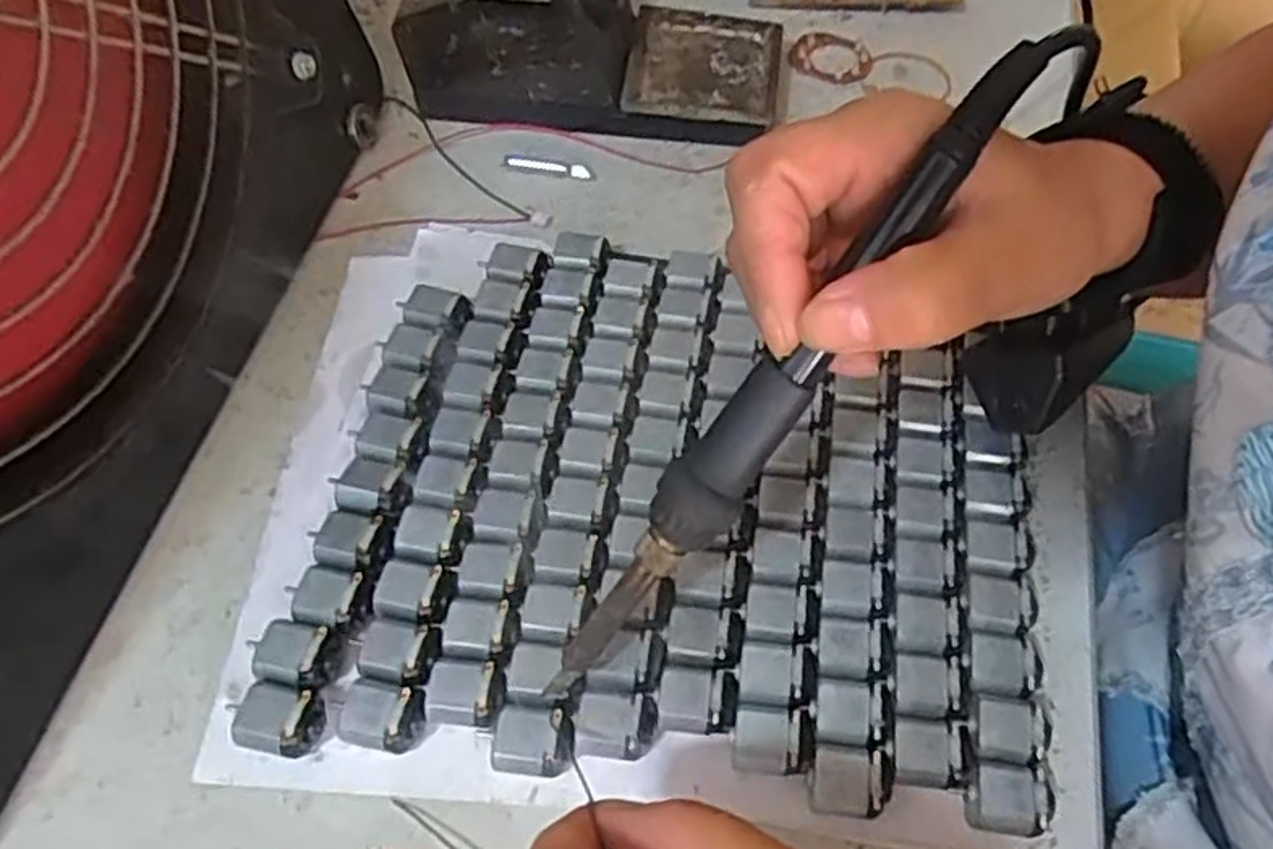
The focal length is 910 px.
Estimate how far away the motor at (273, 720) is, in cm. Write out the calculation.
Edge pixels: (231, 722), (327, 721)
True size: about 2.9 cm
Size in the image = sqrt((327 - 231)^2 + (722 - 721)^2) = 96 px
Depth = focal length * true size / size in the image = 910 * 2.9 / 96 = 27.5 cm
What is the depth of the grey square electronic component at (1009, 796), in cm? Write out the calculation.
Edge pixels: (965, 802), (1054, 802)
True size: about 2.6 cm
Size in the image = 1054 - 965 = 89 px
Depth = focal length * true size / size in the image = 910 * 2.6 / 89 = 26.6 cm
